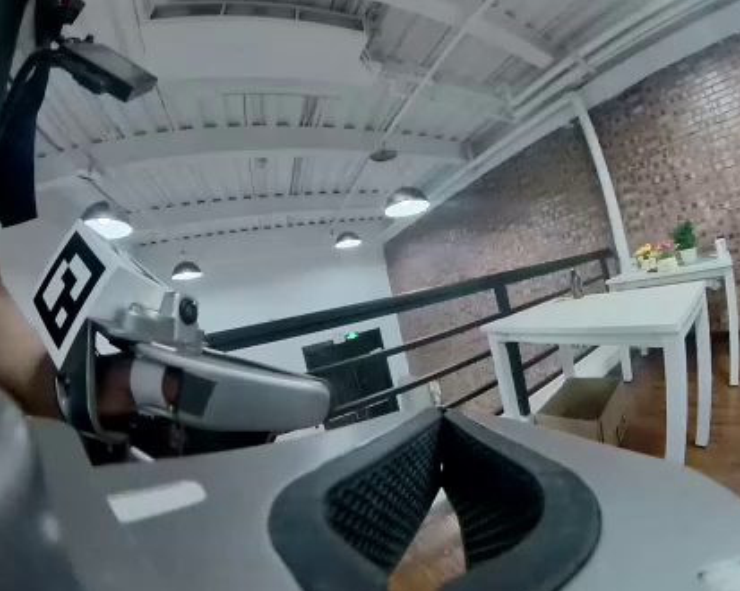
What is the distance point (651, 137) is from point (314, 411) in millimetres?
2742

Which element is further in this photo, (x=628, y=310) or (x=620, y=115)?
(x=620, y=115)

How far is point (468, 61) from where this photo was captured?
179.3 cm

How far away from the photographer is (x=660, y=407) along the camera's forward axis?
0.877m

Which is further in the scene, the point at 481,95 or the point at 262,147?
the point at 262,147

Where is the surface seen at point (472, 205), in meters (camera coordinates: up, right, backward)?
(1.260, 1.366, -3.421)

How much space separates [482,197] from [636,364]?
2.650 m

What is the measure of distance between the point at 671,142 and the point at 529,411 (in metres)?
2.302

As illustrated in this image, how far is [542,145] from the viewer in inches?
86.95

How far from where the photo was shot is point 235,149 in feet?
7.988

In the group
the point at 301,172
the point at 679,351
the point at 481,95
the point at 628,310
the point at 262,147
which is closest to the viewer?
the point at 679,351

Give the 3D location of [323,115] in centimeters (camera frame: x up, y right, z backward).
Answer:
(179.6, -55.3, -250.4)

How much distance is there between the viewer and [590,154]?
174.2cm

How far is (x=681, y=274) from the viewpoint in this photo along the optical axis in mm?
846

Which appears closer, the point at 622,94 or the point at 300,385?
the point at 300,385

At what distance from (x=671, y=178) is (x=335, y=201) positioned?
14.833 ft

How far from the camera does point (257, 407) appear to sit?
13.3 cm

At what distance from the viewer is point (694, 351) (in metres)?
1.045

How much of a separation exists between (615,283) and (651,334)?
1.160 metres

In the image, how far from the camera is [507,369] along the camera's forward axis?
108.0 centimetres

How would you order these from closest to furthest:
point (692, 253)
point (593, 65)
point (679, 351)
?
1. point (679, 351)
2. point (692, 253)
3. point (593, 65)

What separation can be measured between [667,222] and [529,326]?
1.840m

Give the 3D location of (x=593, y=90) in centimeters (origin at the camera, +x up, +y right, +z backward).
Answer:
(188.0, 188.3, -149.7)
